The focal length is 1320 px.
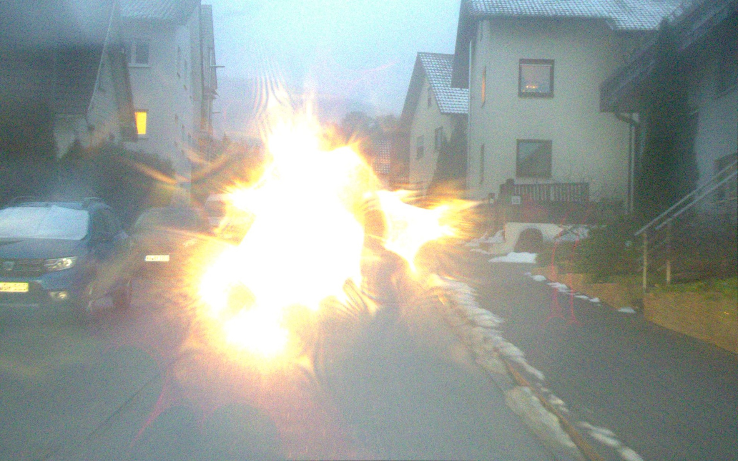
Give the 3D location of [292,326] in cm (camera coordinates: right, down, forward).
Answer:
(-93, 126, 1650)

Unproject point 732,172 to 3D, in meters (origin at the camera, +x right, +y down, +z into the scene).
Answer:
(5.75, -0.83, 20.67)

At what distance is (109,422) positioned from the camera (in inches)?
364

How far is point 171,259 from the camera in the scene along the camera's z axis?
27.7m

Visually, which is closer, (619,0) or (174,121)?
(619,0)

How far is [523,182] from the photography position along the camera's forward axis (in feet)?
120

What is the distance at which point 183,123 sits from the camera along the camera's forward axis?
54.5m

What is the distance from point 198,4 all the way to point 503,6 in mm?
17797

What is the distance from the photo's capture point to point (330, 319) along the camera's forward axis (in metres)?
18.2

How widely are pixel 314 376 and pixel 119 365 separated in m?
2.04

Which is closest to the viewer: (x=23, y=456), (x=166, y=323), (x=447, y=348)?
(x=23, y=456)

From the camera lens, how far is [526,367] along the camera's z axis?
39.9ft

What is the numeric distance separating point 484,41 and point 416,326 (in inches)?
1467

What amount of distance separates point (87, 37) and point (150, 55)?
444 inches

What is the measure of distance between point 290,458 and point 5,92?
76.2 ft

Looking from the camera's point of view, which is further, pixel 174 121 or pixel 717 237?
pixel 174 121

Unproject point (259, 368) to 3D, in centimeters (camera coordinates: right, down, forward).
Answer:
(-101, 133, 1241)

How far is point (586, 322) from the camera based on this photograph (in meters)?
16.5

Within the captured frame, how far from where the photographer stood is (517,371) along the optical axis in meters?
12.0

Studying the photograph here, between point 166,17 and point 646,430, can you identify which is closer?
point 646,430

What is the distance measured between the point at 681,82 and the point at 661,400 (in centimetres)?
996

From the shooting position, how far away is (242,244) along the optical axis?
4121cm

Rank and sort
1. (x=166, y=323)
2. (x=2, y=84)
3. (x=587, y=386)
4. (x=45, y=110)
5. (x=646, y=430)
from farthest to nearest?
(x=2, y=84), (x=45, y=110), (x=166, y=323), (x=587, y=386), (x=646, y=430)
